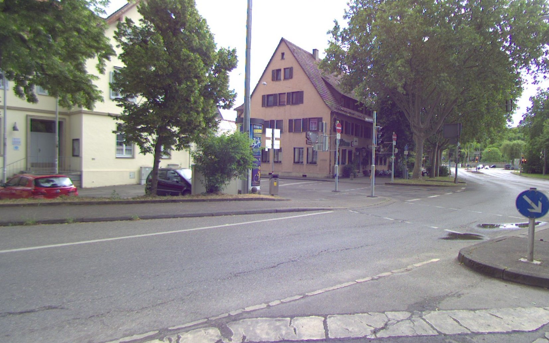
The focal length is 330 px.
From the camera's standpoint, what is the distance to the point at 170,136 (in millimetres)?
12382

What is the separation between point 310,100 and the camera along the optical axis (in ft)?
108

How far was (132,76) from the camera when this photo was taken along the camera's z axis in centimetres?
1005

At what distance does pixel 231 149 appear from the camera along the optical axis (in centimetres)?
1203

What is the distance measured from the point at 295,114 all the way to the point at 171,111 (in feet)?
82.4

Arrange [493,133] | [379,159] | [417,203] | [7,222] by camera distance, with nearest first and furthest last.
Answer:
[7,222] < [417,203] < [379,159] < [493,133]

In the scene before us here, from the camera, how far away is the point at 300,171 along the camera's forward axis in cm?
3400

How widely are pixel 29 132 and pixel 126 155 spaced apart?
5813mm

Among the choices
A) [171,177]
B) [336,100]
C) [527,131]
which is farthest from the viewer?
[527,131]

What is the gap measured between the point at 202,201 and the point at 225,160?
2.27 metres

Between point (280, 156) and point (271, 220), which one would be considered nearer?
point (271, 220)

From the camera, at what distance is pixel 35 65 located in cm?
1304

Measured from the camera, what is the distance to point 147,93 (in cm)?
1142

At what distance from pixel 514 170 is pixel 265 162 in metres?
65.9

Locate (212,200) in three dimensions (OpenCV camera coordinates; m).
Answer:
(-2.00, 0.91, 10.86)

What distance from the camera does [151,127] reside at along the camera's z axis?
10.3 metres

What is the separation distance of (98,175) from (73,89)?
9.57 meters

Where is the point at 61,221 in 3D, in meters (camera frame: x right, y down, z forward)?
(-4.75, 1.08, 7.67)

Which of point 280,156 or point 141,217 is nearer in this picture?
point 141,217

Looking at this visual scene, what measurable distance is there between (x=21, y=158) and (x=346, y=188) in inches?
791

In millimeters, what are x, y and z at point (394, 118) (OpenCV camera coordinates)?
(13168, -5650, 35038)

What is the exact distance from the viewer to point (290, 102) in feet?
113

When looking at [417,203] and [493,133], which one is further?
[493,133]
